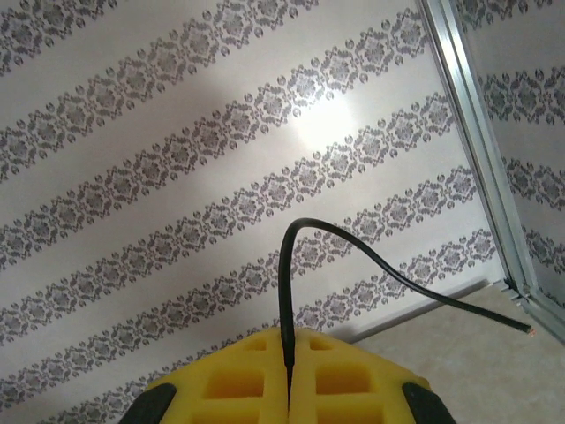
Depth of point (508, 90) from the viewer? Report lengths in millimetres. Roughly 463 mm.
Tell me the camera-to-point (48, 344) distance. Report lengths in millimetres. The depth is 708 mm.
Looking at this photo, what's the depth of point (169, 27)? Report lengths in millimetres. Approximately 530 mm.
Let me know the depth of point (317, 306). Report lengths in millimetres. Approximately 691 mm.
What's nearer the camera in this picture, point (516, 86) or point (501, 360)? The closer one is point (516, 86).
